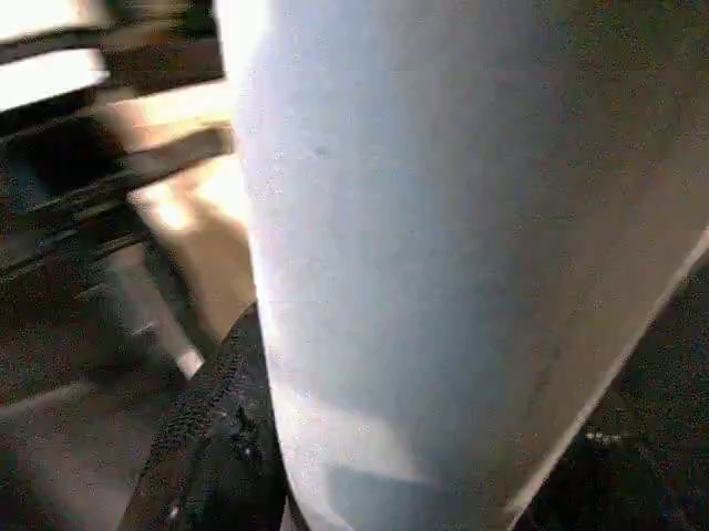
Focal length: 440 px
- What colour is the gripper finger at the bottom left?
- Black
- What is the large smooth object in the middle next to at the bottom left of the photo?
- A dark, textured gripper finger
- Camera-to-tube @ (x=443, y=253) range? Reply in plain English.
- 4.5 centimeters, roughly.
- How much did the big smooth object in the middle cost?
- I can't tell its price from the photo.
- Looking at this photo, what's the depth of the point at (x=443, y=92)? Reply in plain English.
- Close to 3.8 centimeters.
- Find the depth of the point at (x=474, y=304). Reply in plain English.
- The point at (x=474, y=304) sits about 4.7 centimeters away.
- Tell me which of the point at (x=382, y=514) and the point at (x=427, y=148) sits nearer to the lens. Reply in plain English.
- The point at (x=427, y=148) is closer to the camera.
